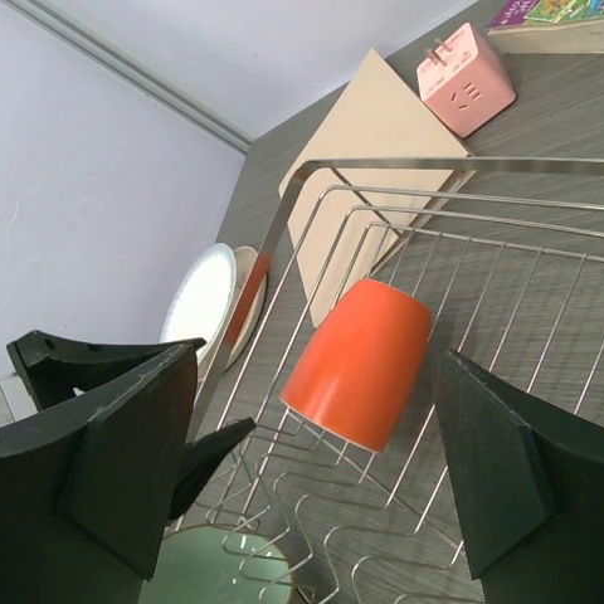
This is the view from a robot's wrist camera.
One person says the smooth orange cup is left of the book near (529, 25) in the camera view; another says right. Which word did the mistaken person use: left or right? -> right
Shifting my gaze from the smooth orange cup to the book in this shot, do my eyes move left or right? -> right
